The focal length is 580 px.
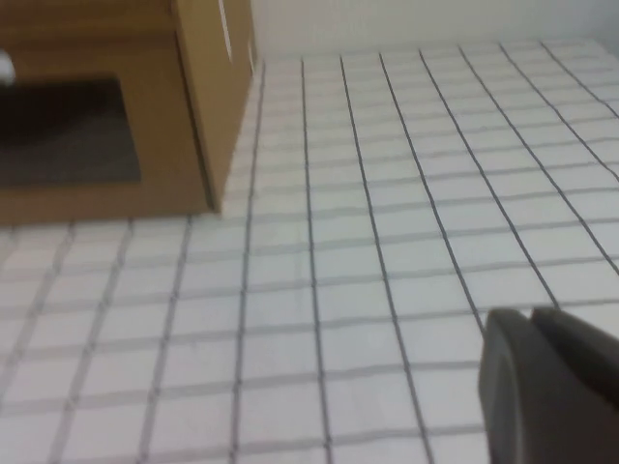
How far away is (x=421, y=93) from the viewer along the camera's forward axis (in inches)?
24.95

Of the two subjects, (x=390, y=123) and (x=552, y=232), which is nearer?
(x=552, y=232)

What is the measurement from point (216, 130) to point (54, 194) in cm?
13.6

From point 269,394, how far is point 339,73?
47.5 centimetres

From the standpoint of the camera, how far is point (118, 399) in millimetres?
333

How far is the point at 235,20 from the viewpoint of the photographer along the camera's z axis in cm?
59.9

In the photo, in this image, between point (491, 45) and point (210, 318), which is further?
point (491, 45)

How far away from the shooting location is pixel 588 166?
482mm

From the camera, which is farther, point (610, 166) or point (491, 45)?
point (491, 45)

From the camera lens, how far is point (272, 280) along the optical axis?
0.401 m

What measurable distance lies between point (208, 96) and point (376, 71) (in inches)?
12.07

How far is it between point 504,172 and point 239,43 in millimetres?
307

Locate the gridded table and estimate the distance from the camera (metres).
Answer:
(387, 243), 0.421 metres

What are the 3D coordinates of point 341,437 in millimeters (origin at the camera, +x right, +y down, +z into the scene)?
(20, 101, 296)

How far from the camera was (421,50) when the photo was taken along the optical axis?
739 mm

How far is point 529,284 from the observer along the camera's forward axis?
14.69 inches

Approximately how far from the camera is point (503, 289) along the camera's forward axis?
0.371m

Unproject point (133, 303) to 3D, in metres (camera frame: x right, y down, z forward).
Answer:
(-0.114, 0.044, 0.397)
